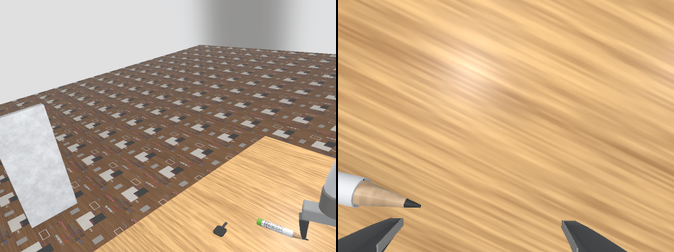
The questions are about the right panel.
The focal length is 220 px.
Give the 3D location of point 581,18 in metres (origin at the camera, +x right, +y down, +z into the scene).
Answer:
(0.038, -0.054, 0.115)

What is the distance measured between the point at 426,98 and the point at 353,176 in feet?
0.190

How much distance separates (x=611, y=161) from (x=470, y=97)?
83 millimetres

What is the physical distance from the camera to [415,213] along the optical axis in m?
0.127

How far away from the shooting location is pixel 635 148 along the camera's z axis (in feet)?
0.394

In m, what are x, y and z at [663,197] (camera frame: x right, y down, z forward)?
(0.085, 0.039, 0.122)

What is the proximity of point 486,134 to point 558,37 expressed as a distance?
63 millimetres

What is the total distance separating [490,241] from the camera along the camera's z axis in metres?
0.128

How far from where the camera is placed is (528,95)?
119 millimetres

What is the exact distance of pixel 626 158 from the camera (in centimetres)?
12.1

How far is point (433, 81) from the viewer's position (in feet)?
0.394

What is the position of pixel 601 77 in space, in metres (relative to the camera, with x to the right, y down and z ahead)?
(0.049, -0.025, 0.117)

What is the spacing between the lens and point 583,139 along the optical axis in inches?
4.75

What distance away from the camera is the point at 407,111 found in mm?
122

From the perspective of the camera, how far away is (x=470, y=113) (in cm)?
12.1
